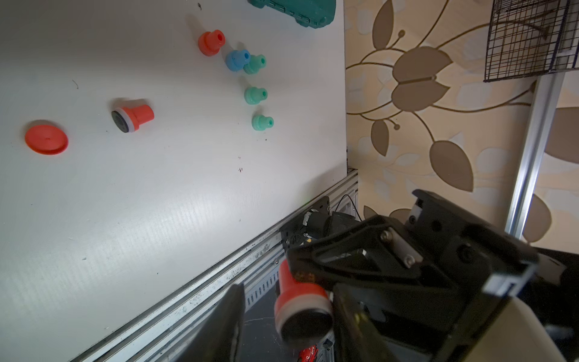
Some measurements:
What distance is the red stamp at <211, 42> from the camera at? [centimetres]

Around 27.1 cm.

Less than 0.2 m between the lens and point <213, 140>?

no

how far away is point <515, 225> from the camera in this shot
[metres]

It's 0.479 m away.

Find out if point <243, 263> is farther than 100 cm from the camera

no

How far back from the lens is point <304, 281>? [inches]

Close to 3.9 in.

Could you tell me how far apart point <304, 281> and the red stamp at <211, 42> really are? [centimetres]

About 30.1 cm, straight-line.

